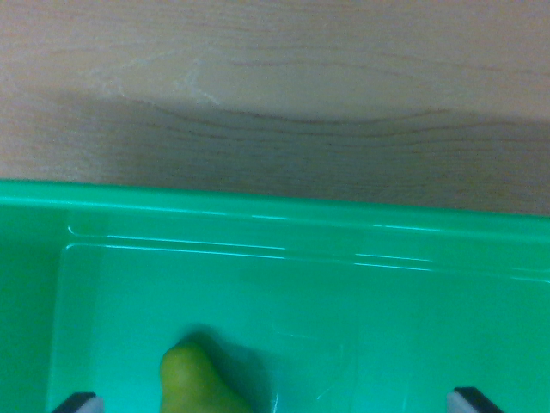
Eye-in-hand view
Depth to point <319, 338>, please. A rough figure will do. 36 centimeters
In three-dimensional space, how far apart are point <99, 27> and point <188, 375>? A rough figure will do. 25 centimeters
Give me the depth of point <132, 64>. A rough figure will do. 38 centimeters
